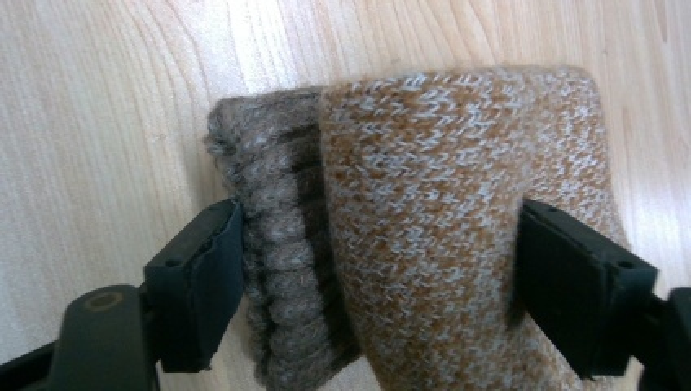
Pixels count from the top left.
> How far is the point at column 442, row 264 from where the picture was taken? Tell me briefly.
Depth: 2.7 inches.
> Distance of the folded knit sock at column 424, row 220 from camera < 1.7 inches? Return a boolean.
false
> Let me know whether the point at column 502, row 227 is farther from the camera than 5 inches. Return a boolean.
false
